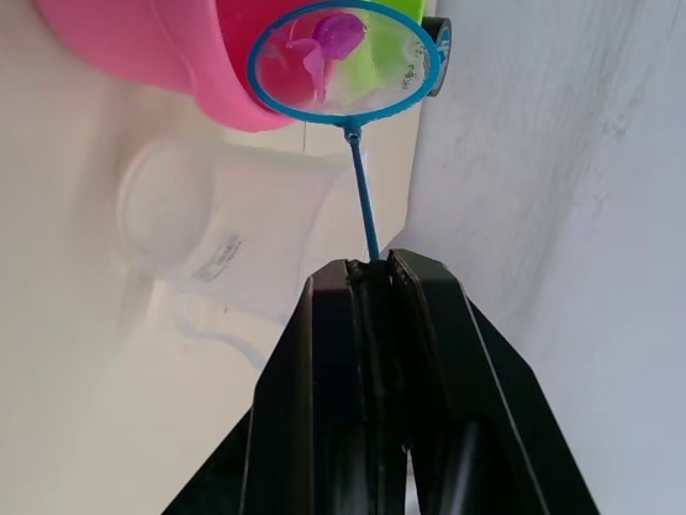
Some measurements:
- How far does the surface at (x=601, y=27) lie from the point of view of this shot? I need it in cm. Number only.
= 58.0
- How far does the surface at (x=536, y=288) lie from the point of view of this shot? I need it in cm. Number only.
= 72.1
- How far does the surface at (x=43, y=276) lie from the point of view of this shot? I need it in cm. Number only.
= 18.6
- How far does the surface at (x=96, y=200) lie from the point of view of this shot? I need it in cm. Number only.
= 19.9
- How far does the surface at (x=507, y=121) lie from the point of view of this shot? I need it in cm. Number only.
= 65.4
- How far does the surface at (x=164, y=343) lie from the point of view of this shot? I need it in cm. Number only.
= 26.0
